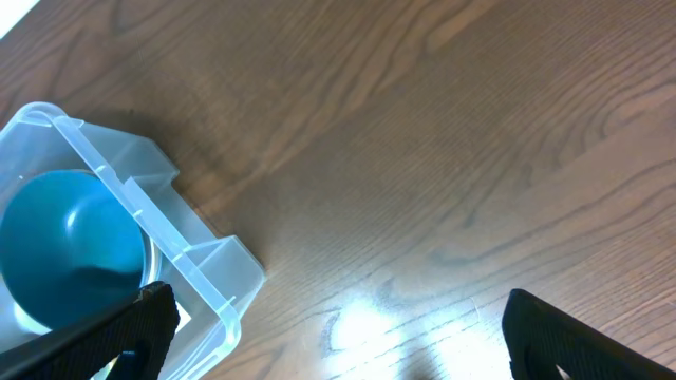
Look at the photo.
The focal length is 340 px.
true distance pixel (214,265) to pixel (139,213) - 8 cm
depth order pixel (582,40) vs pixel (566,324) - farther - pixel (582,40)
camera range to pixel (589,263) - 36 cm
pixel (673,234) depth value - 34 cm
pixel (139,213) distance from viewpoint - 30 cm
